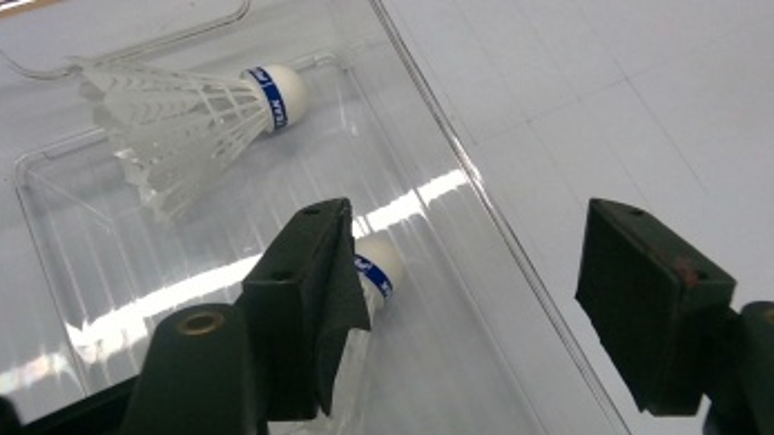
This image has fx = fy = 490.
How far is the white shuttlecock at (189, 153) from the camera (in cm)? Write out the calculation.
Actual size ≈ 4.7 cm
Edge pixels: (188, 204), (192, 75)
Size in pixels = √((192 − 188)² + (204 − 75)²) = 129 px
Depth = focal length × actual size / size in pixels = 490 × 4.7 / 129 = 17.9 cm
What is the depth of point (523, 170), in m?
0.229
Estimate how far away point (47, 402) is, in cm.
18.4
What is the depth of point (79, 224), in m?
0.203
